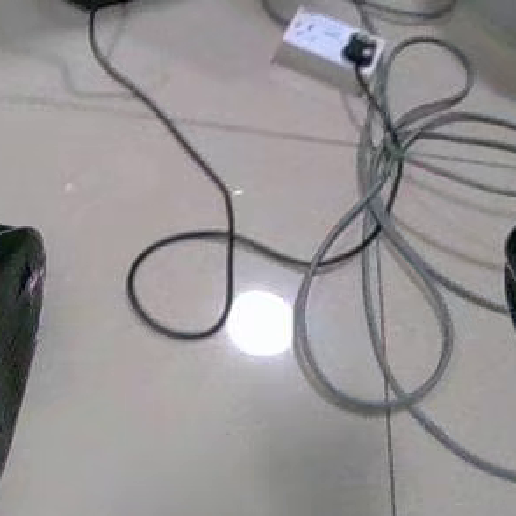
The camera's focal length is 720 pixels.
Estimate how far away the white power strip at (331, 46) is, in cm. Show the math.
Physical size ~ 8.9 cm
Opposite edges: (319, 78), (341, 21)
Size in pixels = sqrt((341 - 319)**2 + (78 - 21)**2) = 61 px
Distance = focal length * physical size / size in pixels = 720 * 8.9 / 61 = 105.0 cm
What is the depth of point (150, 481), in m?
0.689
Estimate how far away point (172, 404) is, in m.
0.732
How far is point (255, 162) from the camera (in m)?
0.910
